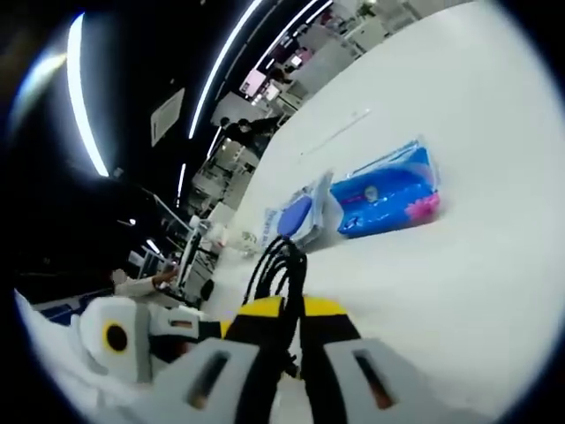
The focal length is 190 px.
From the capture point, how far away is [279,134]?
3.403 feet

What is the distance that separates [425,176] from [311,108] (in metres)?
0.767

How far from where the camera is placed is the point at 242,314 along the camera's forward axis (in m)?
0.077

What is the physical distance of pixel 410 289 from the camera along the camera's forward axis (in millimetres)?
129

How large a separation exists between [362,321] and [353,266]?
6.7cm

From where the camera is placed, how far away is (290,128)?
35.07 inches

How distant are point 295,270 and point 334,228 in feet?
0.498

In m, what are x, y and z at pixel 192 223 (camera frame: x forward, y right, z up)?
(0.439, -0.258, -0.024)

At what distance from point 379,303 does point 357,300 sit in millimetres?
28

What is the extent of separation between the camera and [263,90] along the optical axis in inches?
122.44

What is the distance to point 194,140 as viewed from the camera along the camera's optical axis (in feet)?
16.451

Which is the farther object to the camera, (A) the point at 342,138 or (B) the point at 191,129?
(B) the point at 191,129

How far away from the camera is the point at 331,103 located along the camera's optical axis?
548mm

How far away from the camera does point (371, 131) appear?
0.289 meters

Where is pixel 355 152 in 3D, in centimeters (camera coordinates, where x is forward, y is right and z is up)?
(30.2, 11.5, 11.1)

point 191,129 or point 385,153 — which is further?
point 191,129
